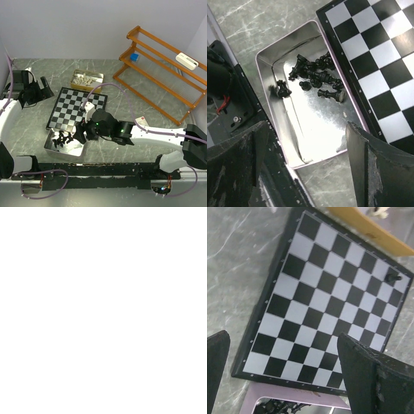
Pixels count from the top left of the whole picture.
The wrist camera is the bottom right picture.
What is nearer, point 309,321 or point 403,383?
point 403,383

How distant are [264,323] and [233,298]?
5.9 cm

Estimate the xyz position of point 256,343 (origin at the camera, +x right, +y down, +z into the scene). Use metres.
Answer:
(-0.081, 0.049, 0.273)

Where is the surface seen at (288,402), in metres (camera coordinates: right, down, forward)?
(-0.039, 0.159, 0.319)

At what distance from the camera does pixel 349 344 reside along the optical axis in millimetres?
122

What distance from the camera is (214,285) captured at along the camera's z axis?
24.6cm

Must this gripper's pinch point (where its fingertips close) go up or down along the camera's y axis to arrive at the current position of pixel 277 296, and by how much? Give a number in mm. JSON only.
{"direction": "up", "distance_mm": 39}

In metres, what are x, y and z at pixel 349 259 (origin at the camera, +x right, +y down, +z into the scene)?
(0.063, -0.086, 0.321)

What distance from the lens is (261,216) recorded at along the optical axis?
0.259 metres

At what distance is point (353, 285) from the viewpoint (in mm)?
334

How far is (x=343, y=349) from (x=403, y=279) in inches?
12.42

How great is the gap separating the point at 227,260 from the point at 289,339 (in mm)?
150

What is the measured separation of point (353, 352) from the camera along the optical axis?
112 mm

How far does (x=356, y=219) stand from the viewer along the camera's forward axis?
297 mm

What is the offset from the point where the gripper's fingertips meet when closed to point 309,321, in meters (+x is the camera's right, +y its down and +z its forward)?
(0.019, 0.000, 0.159)

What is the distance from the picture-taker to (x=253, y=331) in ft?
0.877

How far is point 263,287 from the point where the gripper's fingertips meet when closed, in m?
0.150

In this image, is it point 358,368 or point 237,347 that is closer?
point 358,368

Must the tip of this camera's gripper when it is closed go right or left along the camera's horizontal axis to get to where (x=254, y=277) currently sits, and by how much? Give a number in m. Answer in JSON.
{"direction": "left", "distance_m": 0.061}

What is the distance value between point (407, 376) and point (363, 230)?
1.002ft

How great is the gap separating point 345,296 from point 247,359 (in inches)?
7.57

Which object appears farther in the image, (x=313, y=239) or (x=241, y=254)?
(x=313, y=239)

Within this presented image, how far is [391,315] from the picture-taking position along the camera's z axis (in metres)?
0.391

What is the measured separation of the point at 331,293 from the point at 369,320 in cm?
10.1

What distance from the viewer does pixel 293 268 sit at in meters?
0.278

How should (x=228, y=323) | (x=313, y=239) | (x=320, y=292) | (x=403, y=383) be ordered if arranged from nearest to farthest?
(x=403, y=383) → (x=228, y=323) → (x=313, y=239) → (x=320, y=292)

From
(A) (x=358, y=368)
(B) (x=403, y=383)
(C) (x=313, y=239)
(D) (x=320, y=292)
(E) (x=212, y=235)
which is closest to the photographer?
(B) (x=403, y=383)
